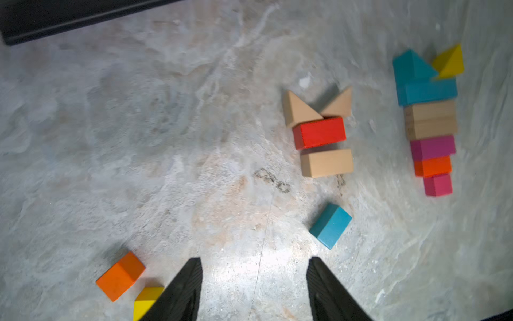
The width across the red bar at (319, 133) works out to 3.0 cm.
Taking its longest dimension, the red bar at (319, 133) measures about 6.5 cm.
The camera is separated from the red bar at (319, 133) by 23.0 cm.
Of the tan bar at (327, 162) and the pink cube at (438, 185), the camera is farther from the pink cube.
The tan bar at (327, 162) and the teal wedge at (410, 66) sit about 18.1 cm from each other.
